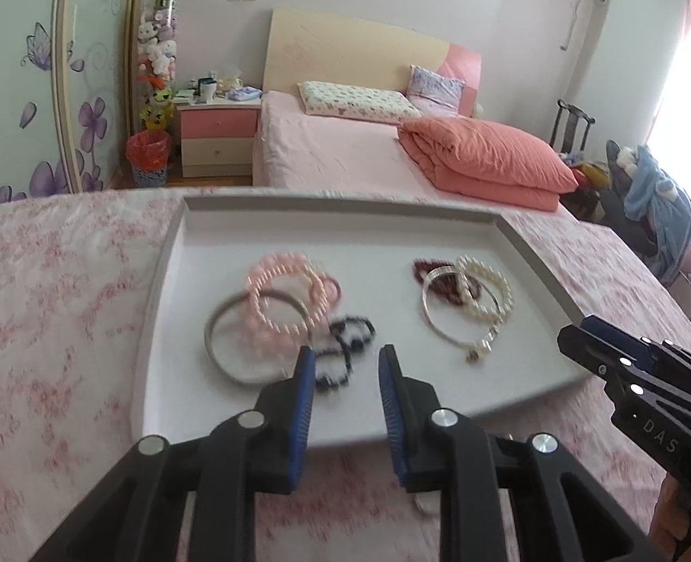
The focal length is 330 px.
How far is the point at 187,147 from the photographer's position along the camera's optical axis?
1.62 metres

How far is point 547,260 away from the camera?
359 millimetres

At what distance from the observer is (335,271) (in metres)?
0.27

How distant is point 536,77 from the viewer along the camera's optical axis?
2098 mm

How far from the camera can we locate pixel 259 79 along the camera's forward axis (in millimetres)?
1757

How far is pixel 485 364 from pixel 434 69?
228.0cm

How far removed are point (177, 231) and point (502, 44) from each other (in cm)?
274.6

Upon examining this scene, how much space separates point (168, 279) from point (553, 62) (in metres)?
3.24

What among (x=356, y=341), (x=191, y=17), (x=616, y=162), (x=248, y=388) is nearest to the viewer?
(x=248, y=388)

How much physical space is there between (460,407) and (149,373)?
0.18 m

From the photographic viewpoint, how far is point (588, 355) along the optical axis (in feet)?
0.46

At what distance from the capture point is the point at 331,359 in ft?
0.67

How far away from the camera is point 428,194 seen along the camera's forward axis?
1132 mm

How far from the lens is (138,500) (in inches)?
1.76

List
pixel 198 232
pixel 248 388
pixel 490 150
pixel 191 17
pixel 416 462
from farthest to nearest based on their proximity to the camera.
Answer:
pixel 191 17 > pixel 490 150 > pixel 198 232 > pixel 248 388 > pixel 416 462

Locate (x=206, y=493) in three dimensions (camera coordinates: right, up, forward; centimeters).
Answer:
(-2.6, -4.1, 5.0)

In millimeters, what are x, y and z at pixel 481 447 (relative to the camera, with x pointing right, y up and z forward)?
(30, -37, 64)

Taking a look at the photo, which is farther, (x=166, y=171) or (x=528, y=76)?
(x=528, y=76)

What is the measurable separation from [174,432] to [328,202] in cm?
22.0

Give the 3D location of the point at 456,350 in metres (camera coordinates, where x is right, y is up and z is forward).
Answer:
(0.080, -0.050, 0.228)

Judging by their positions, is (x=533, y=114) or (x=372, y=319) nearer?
(x=372, y=319)

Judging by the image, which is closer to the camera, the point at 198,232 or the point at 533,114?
the point at 198,232

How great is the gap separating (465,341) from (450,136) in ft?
3.51
